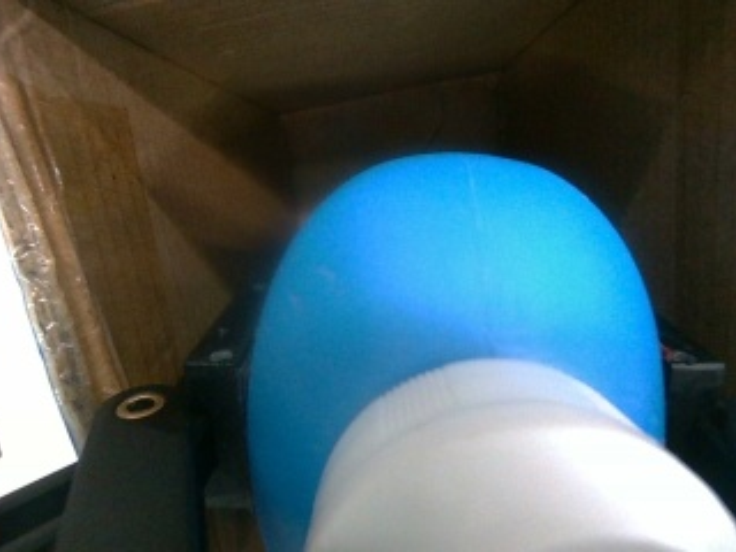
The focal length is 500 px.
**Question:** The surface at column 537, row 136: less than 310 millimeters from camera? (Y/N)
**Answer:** Y.

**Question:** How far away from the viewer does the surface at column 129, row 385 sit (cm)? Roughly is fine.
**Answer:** Close to 7 centimeters.

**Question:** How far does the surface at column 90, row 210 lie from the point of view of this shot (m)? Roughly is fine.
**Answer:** Somewhere near 0.07 meters.

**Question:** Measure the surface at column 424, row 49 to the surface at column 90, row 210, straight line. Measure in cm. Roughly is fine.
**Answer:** roughly 10 centimeters

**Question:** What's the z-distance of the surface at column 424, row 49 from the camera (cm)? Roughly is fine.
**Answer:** It's 14 centimeters away.

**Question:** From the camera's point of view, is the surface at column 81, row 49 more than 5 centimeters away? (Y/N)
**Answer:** Y.

